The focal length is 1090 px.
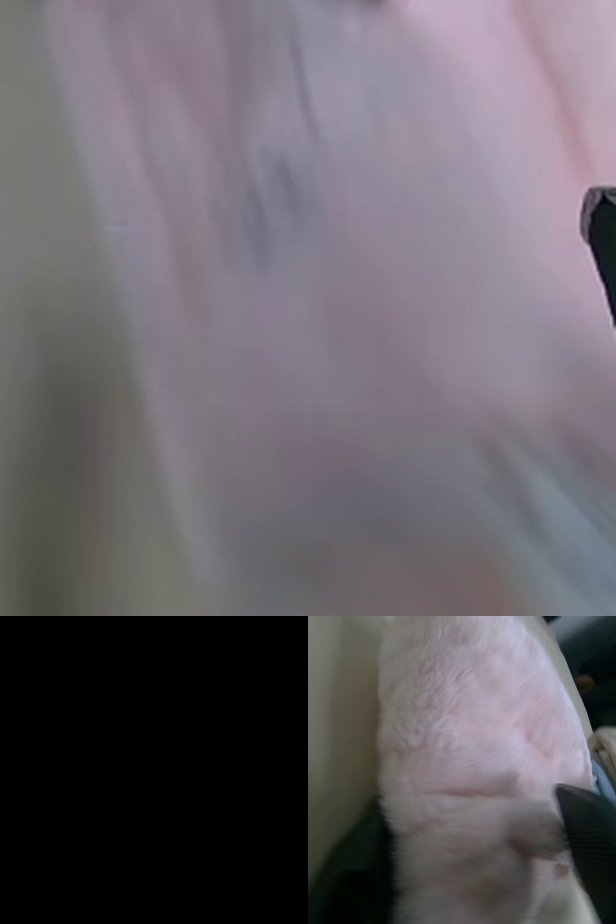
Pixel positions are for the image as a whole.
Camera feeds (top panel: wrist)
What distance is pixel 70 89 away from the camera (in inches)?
7.55

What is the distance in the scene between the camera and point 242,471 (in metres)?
0.169

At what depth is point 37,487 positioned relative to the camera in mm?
158

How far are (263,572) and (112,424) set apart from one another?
3.1cm

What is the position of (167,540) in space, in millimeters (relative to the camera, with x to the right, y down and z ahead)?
(-21, 33, 160)

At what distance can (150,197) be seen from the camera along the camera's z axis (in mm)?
185

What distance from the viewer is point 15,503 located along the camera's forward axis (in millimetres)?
156

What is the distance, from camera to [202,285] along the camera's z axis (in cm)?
18.0

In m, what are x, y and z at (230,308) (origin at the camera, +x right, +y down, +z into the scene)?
(-0.013, 0.000, 0.179)

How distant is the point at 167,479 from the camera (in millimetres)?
165

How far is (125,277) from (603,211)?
91 mm

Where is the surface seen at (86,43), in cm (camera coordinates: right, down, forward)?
(-4.0, -4.9, 19.5)

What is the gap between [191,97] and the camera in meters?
0.193

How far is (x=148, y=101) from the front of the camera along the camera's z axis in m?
0.192
